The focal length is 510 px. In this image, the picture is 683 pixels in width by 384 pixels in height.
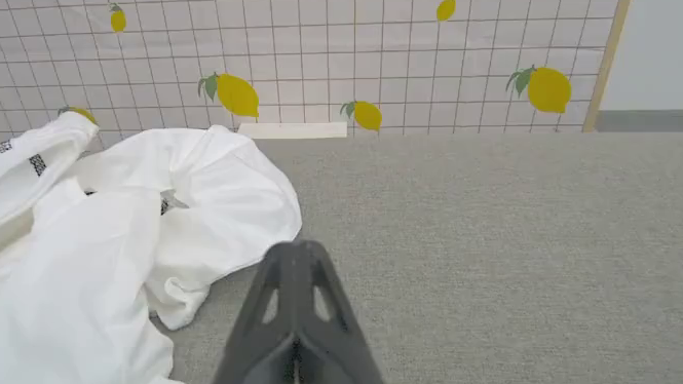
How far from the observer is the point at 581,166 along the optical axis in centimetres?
43.1

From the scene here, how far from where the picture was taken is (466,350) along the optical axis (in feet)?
0.872

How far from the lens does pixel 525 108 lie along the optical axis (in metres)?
1.008

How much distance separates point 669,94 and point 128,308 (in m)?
1.291

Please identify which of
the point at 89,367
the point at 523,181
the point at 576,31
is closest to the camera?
the point at 89,367

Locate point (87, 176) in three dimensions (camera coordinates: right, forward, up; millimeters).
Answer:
(-160, 302, 11)

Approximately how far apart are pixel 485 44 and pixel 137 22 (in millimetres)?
632

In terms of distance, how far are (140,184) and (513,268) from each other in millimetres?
244

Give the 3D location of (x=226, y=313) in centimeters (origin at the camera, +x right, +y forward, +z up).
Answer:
(-6.7, 28.4, -7.1)

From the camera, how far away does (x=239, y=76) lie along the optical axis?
963 millimetres

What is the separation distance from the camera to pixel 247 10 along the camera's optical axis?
89.7 centimetres

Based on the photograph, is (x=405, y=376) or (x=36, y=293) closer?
(x=36, y=293)

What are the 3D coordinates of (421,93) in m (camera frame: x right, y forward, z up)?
(0.149, 0.989, 0.187)

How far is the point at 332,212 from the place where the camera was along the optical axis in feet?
1.215

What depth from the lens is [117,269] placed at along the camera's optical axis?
0.772 ft

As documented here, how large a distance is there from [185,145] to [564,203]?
27.5cm

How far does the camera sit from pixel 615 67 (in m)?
1.153

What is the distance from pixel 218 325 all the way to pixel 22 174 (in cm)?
14.1

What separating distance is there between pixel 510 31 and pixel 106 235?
0.852 m

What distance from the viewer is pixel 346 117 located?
3.322 feet

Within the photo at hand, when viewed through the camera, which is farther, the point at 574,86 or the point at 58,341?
the point at 574,86

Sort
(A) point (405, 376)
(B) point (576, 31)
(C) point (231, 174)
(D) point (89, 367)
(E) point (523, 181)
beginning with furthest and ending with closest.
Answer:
1. (B) point (576, 31)
2. (E) point (523, 181)
3. (C) point (231, 174)
4. (A) point (405, 376)
5. (D) point (89, 367)

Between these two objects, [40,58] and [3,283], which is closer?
[3,283]
